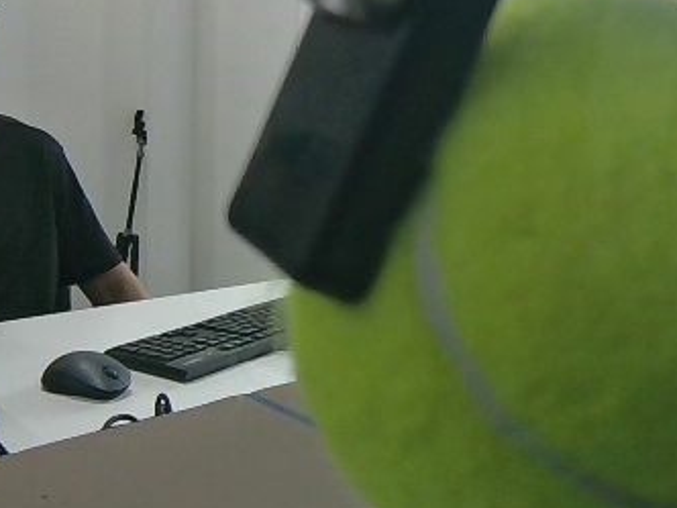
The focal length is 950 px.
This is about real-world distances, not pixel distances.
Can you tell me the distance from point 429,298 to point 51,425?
38.09 inches

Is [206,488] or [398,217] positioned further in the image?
[206,488]

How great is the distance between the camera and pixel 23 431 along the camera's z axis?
3.275 ft

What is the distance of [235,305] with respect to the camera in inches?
59.99

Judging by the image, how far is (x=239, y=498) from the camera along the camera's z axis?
24.72 inches

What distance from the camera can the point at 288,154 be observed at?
12.1 centimetres

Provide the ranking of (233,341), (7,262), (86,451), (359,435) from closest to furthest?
(359,435) < (86,451) < (233,341) < (7,262)

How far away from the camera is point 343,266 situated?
11.7 centimetres

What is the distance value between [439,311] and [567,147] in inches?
0.99

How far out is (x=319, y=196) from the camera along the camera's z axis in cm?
11.6

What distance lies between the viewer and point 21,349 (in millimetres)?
1271

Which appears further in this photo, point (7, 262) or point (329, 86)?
point (7, 262)

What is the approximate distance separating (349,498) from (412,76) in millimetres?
548

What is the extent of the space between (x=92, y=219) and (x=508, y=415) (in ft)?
5.322

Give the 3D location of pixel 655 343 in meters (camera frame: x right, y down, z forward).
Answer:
(0.036, 0.010, 0.105)

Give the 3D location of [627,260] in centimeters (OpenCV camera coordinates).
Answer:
(3.2, 0.1, 10.3)

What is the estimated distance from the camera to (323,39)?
0.119 meters

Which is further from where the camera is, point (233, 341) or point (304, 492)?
point (233, 341)

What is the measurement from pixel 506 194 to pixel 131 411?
1.006 metres

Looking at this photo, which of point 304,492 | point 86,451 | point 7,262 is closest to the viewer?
point 304,492

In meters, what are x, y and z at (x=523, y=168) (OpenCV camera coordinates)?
(0.022, -0.010, 0.110)

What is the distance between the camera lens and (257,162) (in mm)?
126

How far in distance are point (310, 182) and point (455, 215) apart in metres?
0.018
